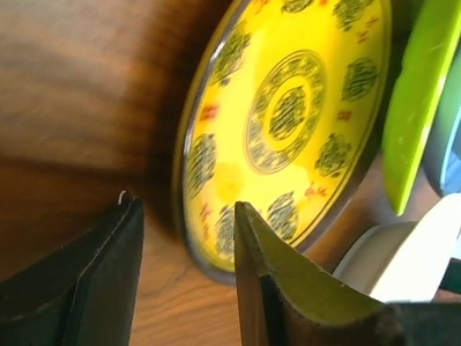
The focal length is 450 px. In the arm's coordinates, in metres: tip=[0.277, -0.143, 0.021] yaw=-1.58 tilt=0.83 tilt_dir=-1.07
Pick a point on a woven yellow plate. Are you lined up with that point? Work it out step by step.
Woven yellow plate: pixel (288, 95)
Where the gripper would land if lowered straight down: (184, 209)
Error right in the image ≈ 0.063 m
Error up in the image ≈ 0.022 m
Image right, in the arm's axes = (cos(yaw), sin(yaw)) = (cos(-1.58), sin(-1.58)) = (-0.009, -1.000)
Image up, in the arm's axes = (-sin(yaw), cos(yaw)) = (1.000, -0.009)
Move = error right × image right + error up × image up = 0.063 × (-0.009, -1.000) + 0.022 × (1.000, -0.009) = (0.021, -0.063) m
Target = tip + move = (0.277, -0.143) + (0.021, -0.063) = (0.298, -0.206) m
Length of the move = √(0.021² + (-0.063)²) = 0.066 m
Lined up (within 0.02 m)? 0.066 ≥ 0.02, so no
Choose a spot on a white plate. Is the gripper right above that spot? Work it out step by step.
White plate: pixel (398, 260)
Where the gripper would land if lowered straight down: (184, 209)
Error right in the image ≈ 0.147 m
Error up in the image ≈ -0.099 m
Image right, in the arm's axes = (cos(yaw), sin(yaw)) = (cos(-1.58), sin(-1.58)) = (-0.009, -1.000)
Image up, in the arm's axes = (-sin(yaw), cos(yaw)) = (1.000, -0.009)
Move = error right × image right + error up × image up = 0.147 × (-0.009, -1.000) + (-0.099) × (1.000, -0.009) = (-0.100, -0.146) m
Target = tip + move = (0.277, -0.143) + (-0.100, -0.146) = (0.177, -0.289) m
Length of the move = √((-0.100)² + (-0.146)²) = 0.177 m
Lined up (within 0.02 m)? 0.177 ≥ 0.02, so no
